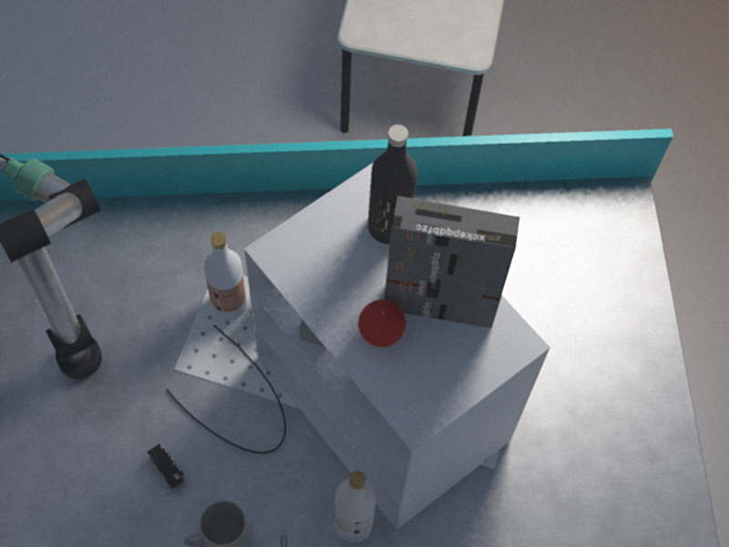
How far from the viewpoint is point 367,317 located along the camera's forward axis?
2.036 metres

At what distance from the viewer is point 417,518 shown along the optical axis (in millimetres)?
2467

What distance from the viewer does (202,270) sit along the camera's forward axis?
269.3 cm

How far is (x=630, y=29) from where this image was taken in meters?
4.095

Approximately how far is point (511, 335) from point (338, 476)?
1.914 feet

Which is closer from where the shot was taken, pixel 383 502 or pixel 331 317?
pixel 331 317

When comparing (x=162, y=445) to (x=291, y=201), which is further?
(x=291, y=201)

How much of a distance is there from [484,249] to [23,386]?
116.2 cm

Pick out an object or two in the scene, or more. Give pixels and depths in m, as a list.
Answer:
- mug (221, 526): 2.443 m

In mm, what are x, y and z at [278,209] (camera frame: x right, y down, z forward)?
(-192, -143, 2765)

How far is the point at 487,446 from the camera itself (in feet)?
7.905

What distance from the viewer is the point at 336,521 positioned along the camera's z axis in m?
2.377

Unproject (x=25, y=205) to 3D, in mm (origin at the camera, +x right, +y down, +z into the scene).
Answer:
(-752, -150, 2750)

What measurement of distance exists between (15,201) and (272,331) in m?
0.719

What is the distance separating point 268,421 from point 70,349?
0.424 meters

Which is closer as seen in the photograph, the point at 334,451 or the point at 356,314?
the point at 356,314

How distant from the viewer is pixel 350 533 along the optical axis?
7.821 ft

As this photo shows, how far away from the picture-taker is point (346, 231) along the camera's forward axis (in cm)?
218.1
